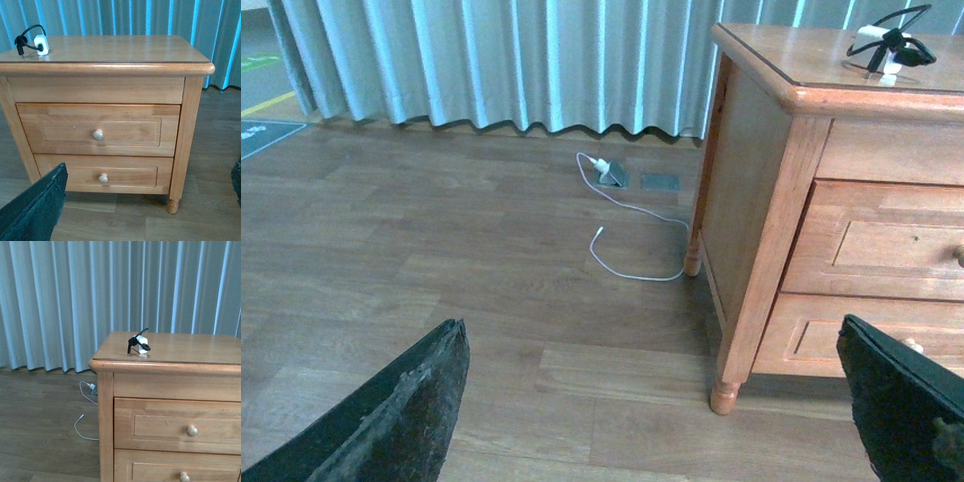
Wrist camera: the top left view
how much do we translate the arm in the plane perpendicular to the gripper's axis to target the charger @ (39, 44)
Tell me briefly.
Approximately 20.3 centimetres left and 0.1 centimetres up.

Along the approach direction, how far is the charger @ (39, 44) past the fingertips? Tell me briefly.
Approximately 37.7 centimetres.

